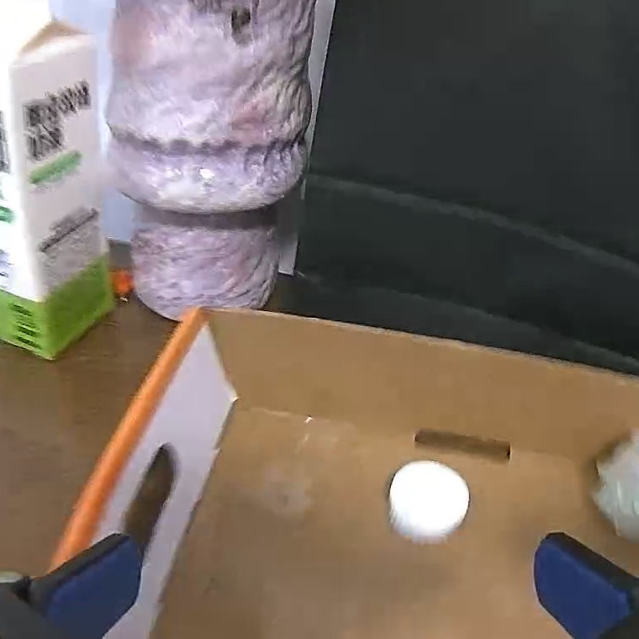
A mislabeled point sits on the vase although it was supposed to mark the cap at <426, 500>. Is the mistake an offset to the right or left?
left
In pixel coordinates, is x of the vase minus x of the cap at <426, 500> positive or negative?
negative
